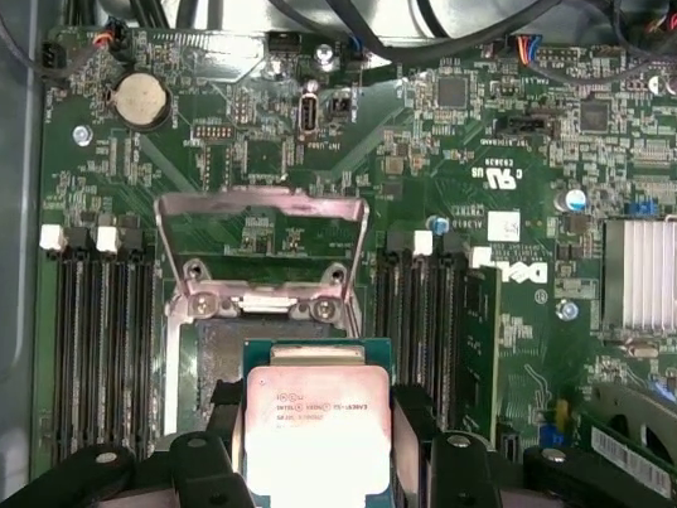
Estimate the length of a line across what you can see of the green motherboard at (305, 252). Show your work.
Actual size ≈ 22.3 cm
Edges: (42, 252), (607, 252)
Apparent size = 607 - 42 = 565 px
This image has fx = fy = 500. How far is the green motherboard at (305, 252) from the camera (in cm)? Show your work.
Distance = focal length * actual size / apparent size = 500 * 22.3 / 565 = 19.7 cm
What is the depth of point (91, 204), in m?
0.20
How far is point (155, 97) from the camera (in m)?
0.19
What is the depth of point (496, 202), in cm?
20.1
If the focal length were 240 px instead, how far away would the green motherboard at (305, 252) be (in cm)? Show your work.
Distance = focal length * actual size / apparent size = 240 * 22.3 / 565 = 9.5 cm
